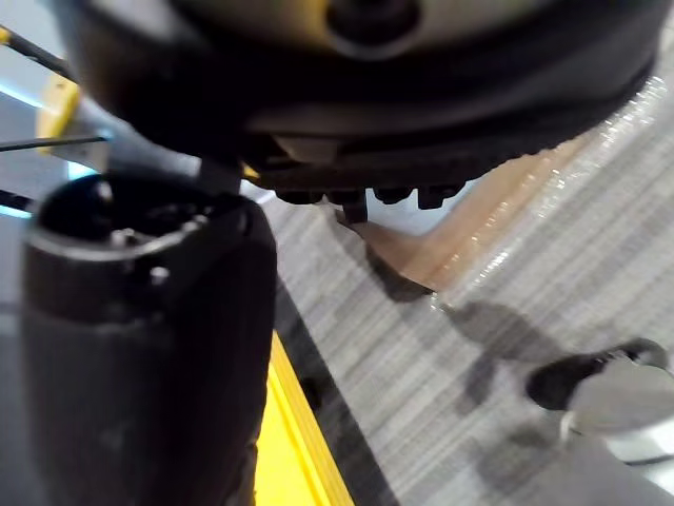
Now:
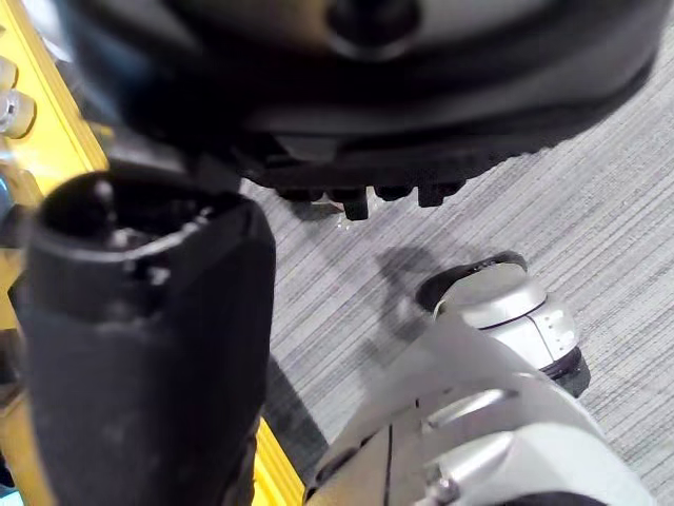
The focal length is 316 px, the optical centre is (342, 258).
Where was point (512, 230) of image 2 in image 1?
[639, 312]
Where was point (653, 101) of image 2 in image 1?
out of view
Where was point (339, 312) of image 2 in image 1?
[437, 402]
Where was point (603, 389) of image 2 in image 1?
out of view
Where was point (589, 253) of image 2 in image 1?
out of view
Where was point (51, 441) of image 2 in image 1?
on the gripper
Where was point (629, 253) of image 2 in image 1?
out of view
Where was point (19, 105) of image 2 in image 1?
hidden
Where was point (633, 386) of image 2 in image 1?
out of view
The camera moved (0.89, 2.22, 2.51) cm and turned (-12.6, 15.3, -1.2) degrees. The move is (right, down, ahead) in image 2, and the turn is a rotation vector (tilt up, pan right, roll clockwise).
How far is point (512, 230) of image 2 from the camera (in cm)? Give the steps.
In image 1: (639, 312)
Lens distortion: small
Without the rotation = (639, 312) rotated by (12.6, -15.3, 1.2) degrees = (507, 243)
Parallax in y = 243 - 230 = 13 px
Pixels from centre = 243 - 258 = -15 px
Depth = (focal length × move down - pixels from centre × move ahead) / parallax = (316 × 2.22 - (-15) × 2.51) / 13 = (701.52 - (-37.65)) / 13 = 739.17 / 13 = 56.9 cm
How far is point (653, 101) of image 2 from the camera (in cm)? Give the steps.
In image 1: out of view, so can't triangulate
Estimated depth ≈ 51.5 cm
